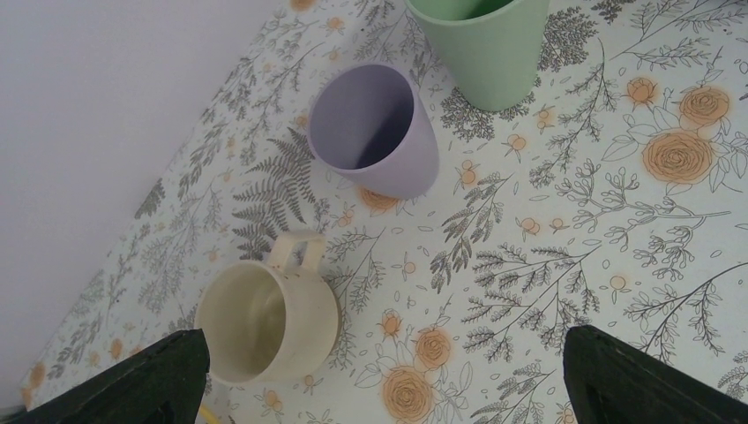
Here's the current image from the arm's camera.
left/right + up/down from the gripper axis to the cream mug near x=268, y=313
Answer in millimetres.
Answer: left: 104 millimetres, then down: 164 millimetres
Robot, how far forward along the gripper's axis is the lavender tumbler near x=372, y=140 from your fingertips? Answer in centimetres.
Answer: 23.8 centimetres
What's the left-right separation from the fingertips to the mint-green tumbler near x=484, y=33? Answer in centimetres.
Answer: right: 5.7 centimetres
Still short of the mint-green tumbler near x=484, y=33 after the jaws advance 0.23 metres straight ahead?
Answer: no
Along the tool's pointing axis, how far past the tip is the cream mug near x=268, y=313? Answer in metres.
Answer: 0.209 metres
